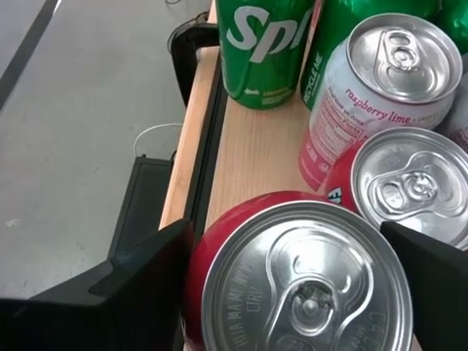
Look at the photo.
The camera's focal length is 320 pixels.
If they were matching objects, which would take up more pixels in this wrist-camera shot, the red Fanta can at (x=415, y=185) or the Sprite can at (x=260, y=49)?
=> The red Fanta can
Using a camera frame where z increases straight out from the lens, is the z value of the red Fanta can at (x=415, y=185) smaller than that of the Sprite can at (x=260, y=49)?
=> Yes
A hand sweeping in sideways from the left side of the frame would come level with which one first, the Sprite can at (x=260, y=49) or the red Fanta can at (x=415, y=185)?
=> The Sprite can
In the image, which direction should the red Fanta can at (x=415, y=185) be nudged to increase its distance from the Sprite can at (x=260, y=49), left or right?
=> Right
